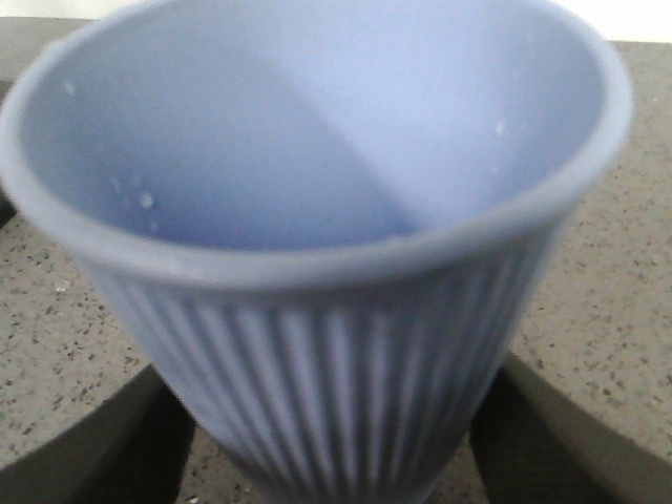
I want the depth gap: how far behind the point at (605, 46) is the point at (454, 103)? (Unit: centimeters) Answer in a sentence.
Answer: The difference in camera distance, the point at (454, 103) minus the point at (605, 46), is 3.2 centimetres.
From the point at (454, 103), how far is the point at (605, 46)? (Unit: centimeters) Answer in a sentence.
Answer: The direct distance between the point at (454, 103) and the point at (605, 46) works out to 3.5 centimetres.
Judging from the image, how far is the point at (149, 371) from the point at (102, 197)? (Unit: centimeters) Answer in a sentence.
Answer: The Euclidean distance from the point at (149, 371) to the point at (102, 197) measures 3.6 centimetres.
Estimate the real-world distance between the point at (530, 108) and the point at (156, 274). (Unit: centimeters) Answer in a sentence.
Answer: From the point at (530, 108) to the point at (156, 274) it is 6.7 centimetres.
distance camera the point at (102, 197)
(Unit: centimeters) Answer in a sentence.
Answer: Relative to the camera, the point at (102, 197) sits at a depth of 8.7 centimetres.
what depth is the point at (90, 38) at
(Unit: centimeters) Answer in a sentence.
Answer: The point at (90, 38) lies at roughly 8.8 centimetres from the camera.
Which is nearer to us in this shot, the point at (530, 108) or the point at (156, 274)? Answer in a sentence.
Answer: Of the point at (530, 108) and the point at (156, 274), the camera is closer to the point at (156, 274).
